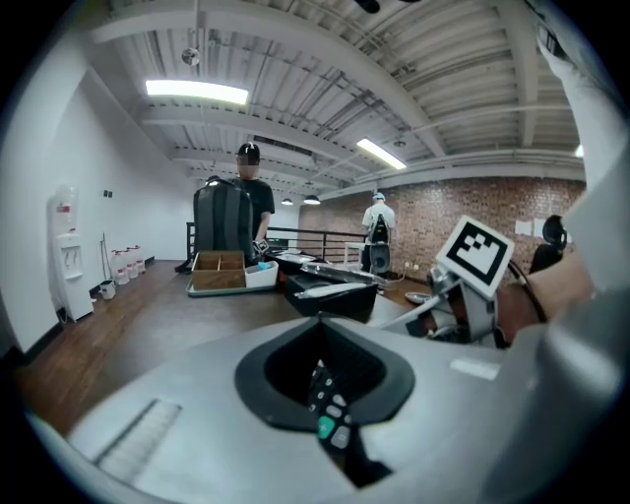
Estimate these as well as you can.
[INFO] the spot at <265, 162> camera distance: 364 centimeters
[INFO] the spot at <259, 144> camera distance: 246 centimeters
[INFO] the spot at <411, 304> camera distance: 203 centimeters
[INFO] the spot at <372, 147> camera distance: 192 centimeters
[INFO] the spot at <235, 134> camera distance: 242 centimeters
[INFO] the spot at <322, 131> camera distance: 240 centimeters
